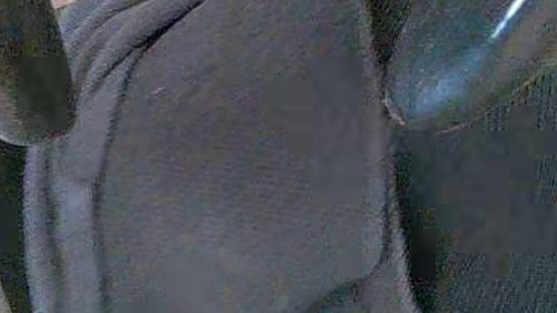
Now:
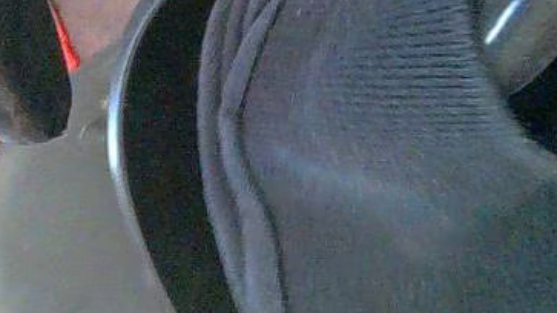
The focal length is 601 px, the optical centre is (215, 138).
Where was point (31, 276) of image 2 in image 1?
out of view
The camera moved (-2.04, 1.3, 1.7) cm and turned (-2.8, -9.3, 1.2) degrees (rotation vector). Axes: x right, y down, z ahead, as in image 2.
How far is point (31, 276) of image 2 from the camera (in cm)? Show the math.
Same point in image 1: out of view, so can't triangulate
Depth by eye ≈ 38.7 cm
